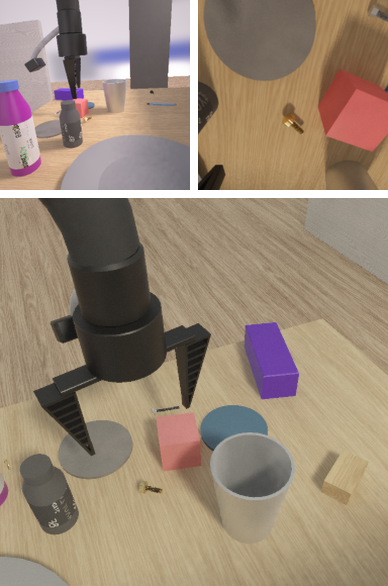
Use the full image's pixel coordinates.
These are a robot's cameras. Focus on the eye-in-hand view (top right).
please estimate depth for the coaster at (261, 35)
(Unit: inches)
The depth is 5.7in.
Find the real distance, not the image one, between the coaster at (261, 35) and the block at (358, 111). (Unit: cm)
Estimated: 10.3cm.
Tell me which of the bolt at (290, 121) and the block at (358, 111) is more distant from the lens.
That would be the bolt.
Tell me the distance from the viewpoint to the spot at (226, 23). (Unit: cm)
Roughly 14.0cm from the viewpoint.
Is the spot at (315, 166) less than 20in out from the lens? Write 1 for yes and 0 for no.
1
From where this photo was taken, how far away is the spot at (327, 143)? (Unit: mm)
It's roughly 207mm from the lens.
